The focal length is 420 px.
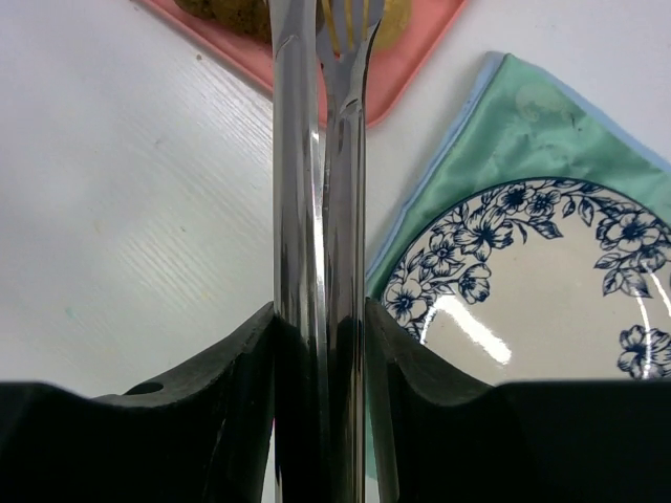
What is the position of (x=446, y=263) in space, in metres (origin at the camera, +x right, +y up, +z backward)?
(0.066, -0.006, -0.253)

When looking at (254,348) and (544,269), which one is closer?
(254,348)

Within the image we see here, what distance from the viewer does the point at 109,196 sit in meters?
0.252

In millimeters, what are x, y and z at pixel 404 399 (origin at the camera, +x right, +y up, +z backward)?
(10, -22, -63)

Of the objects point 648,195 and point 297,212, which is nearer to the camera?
point 297,212

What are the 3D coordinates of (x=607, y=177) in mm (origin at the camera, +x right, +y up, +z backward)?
(166, 47, -253)

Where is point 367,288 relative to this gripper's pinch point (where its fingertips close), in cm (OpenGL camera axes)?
(2.3, -0.1, -9.6)

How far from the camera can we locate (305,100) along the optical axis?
0.419ft

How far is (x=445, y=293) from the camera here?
0.257 meters

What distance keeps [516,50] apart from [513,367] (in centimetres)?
20.0

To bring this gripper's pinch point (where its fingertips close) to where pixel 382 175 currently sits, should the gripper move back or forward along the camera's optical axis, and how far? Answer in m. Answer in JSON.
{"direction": "forward", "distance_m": 0.111}

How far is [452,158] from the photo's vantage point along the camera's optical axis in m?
0.243

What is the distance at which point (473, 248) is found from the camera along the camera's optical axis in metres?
0.254

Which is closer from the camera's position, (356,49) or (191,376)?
(191,376)

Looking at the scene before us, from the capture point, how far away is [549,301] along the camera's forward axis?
261 mm

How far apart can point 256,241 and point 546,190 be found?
0.177 metres

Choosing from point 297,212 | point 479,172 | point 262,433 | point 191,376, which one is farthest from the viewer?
point 479,172

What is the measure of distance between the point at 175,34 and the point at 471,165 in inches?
7.66

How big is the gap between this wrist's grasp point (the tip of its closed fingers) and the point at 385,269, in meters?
0.103

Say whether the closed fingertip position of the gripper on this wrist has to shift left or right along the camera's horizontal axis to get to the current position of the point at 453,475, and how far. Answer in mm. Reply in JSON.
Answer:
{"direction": "right", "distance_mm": 17}

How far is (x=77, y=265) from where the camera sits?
25.3 cm

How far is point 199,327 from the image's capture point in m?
0.259

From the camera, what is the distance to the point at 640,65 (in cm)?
26.4

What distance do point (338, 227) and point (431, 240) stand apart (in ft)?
0.432

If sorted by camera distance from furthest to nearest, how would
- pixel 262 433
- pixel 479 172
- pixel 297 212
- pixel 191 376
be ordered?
pixel 479 172 → pixel 297 212 → pixel 262 433 → pixel 191 376

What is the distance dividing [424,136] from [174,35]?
0.164 meters

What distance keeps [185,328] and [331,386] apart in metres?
0.172
